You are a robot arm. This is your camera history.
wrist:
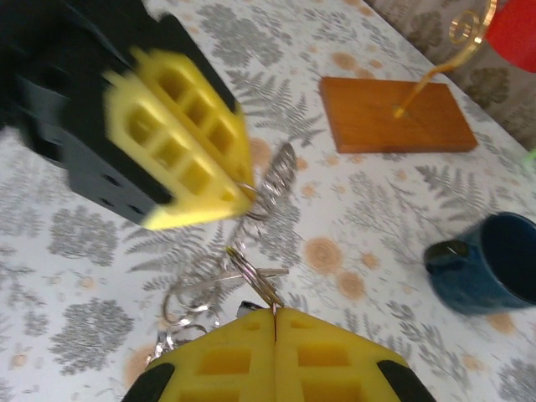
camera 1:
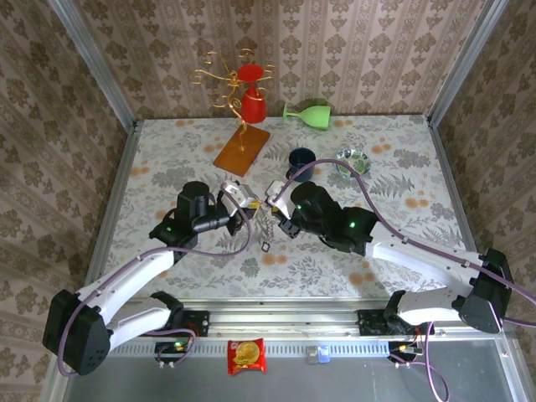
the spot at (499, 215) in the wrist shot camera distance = 31.4 cm
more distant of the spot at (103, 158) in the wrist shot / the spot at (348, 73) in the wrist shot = the spot at (348, 73) in the wrist shot
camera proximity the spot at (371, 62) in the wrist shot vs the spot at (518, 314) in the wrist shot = the spot at (518, 314) in the wrist shot
